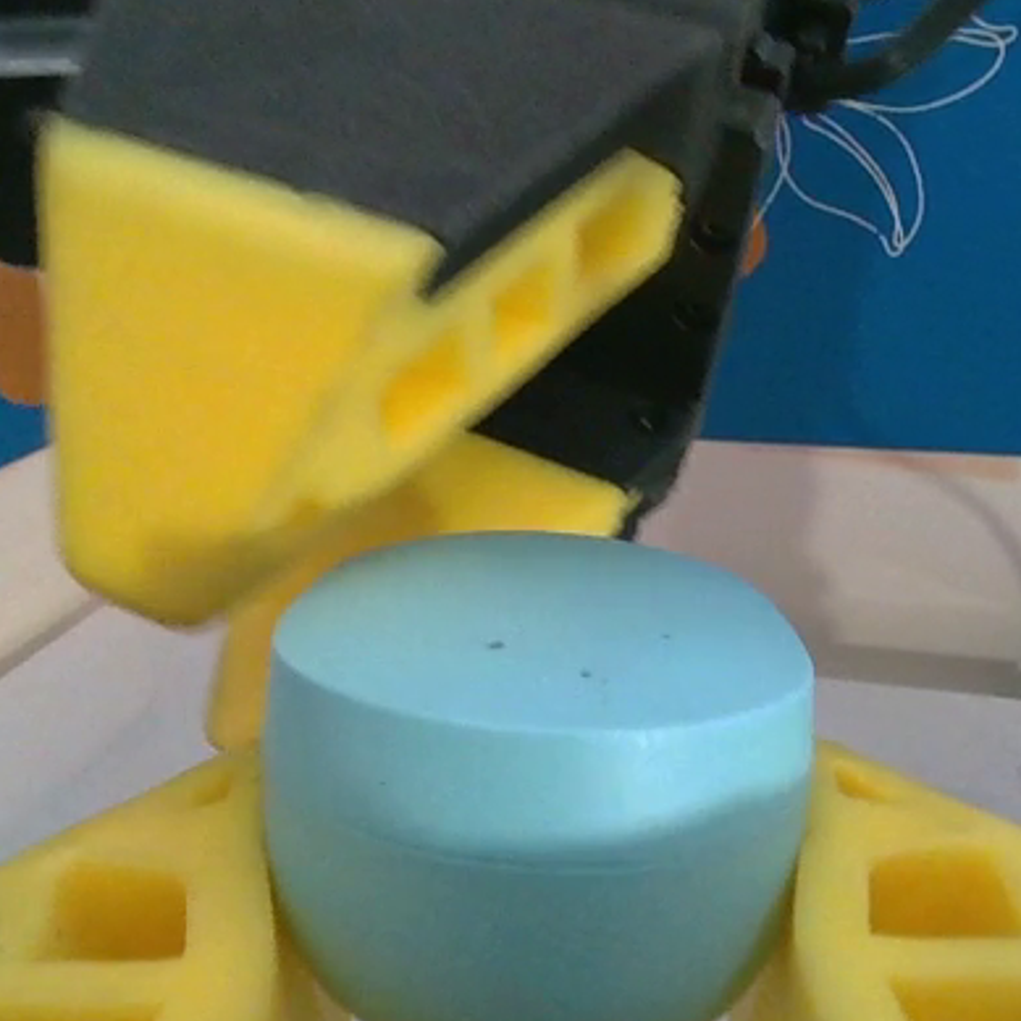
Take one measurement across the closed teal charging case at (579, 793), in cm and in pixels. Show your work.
Physical size ≈ 3.6 cm
Edges: (263, 793), (809, 793)
Size in pixels = 809 - 263 = 546 px
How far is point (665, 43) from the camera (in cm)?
8.6
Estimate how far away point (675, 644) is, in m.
0.072
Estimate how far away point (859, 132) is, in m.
0.598
